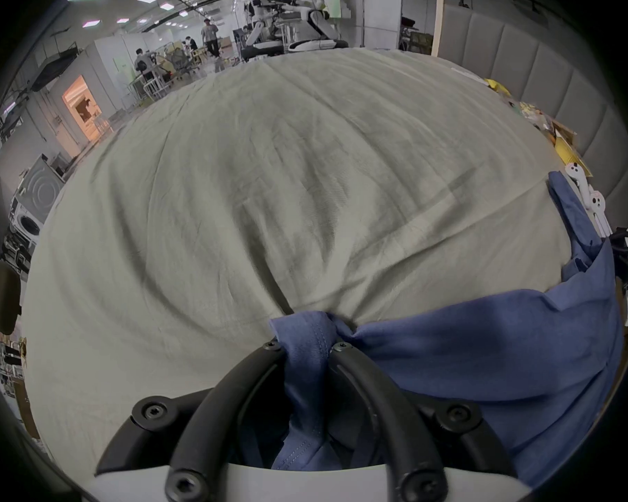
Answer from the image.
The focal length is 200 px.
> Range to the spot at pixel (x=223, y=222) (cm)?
13.3 centimeters
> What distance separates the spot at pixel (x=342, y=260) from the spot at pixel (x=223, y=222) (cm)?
8.8 centimeters
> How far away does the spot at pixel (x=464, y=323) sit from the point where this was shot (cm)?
9.4 centimeters
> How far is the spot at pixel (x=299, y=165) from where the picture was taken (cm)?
15.4 centimeters
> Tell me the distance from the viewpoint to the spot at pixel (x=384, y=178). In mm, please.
144 millimeters
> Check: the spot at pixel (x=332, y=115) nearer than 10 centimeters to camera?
nope
